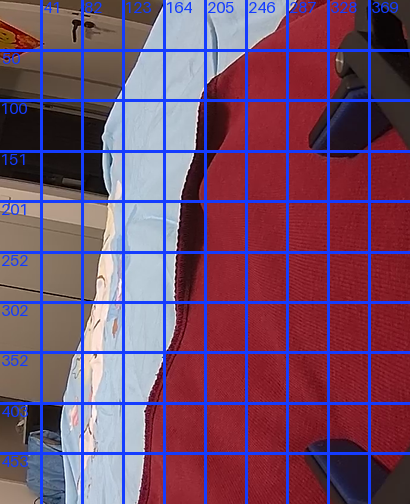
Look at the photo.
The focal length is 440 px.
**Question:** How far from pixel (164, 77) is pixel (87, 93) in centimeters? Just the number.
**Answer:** 359.0

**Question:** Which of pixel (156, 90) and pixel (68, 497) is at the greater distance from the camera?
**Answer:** pixel (68, 497)

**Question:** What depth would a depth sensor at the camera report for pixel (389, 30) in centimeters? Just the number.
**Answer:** 8.0

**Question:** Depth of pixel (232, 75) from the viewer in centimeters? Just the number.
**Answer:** 28.3

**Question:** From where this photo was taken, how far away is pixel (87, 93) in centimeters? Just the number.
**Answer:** 388.2

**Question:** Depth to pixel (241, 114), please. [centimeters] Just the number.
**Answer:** 26.6

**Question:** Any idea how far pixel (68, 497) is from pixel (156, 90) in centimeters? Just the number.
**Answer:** 126.3

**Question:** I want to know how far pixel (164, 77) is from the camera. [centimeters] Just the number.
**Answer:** 67.1

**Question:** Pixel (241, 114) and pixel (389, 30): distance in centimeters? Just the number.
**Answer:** 19.1

